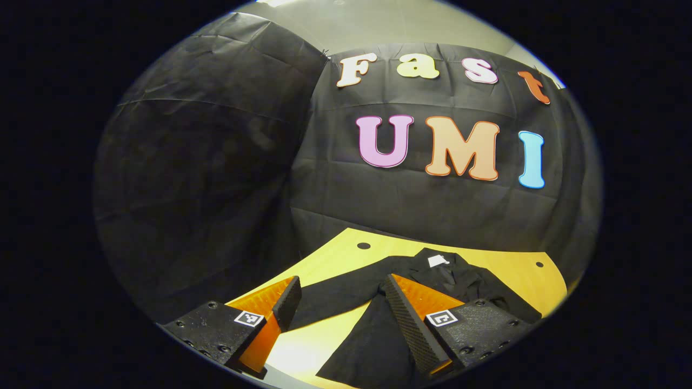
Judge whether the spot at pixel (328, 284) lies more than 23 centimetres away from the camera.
Yes
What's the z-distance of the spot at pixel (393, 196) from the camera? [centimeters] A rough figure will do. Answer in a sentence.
The distance between the lens and the spot at pixel (393, 196) is 77 centimetres.
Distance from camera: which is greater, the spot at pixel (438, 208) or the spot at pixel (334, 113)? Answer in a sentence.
Depth comparison of the spot at pixel (438, 208) and the spot at pixel (334, 113): the farther is the spot at pixel (334, 113).
